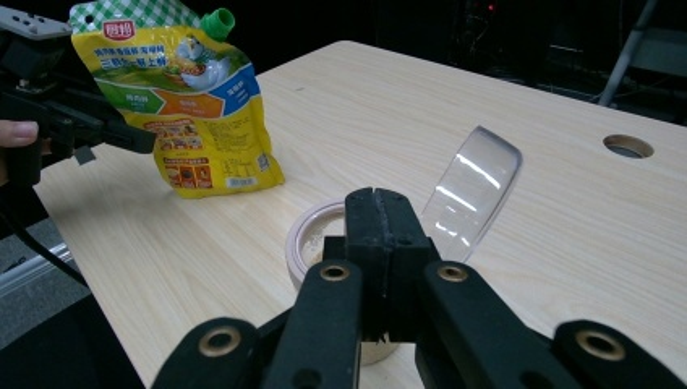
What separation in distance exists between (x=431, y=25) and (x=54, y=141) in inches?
65.88

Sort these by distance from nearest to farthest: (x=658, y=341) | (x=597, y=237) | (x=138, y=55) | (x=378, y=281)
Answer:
(x=378, y=281) → (x=658, y=341) → (x=138, y=55) → (x=597, y=237)

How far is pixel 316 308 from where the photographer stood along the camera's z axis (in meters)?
0.06

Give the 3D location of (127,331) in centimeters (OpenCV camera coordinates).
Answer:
(-17.5, 11.2, 28.4)

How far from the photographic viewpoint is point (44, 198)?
0.42 metres

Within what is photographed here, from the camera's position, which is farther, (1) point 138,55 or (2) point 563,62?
(2) point 563,62

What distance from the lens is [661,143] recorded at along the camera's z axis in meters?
0.42

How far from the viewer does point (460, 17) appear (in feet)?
5.99

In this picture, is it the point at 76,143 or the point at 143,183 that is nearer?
the point at 76,143

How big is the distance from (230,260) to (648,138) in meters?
0.51

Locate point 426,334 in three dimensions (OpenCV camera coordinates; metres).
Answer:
(0.018, 0.030, 0.075)

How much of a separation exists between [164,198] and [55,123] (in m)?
0.13

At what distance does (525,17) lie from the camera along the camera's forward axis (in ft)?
5.57

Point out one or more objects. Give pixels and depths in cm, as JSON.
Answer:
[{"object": "lid", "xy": [473, 195], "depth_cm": 12.4}, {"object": "pouch", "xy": [190, 122], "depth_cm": 34.4}]

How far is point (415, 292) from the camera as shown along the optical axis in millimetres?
77

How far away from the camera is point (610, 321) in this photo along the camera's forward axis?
26.2 centimetres

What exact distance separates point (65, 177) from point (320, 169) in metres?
0.33

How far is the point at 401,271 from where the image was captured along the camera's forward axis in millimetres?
77
